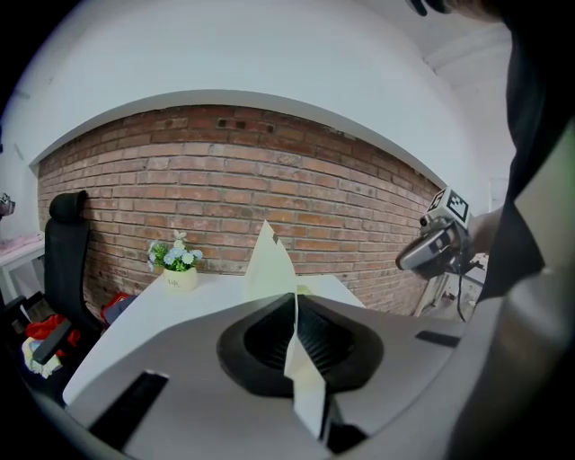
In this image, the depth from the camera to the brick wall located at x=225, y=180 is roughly 48.0 cm.
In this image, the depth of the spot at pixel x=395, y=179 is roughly 66.6 cm.
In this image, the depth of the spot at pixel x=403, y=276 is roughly 87.5 cm.
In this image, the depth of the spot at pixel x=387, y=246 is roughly 74.9 cm.
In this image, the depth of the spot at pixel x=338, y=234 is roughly 64.2 cm.
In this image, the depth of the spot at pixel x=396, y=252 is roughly 78.5 cm.
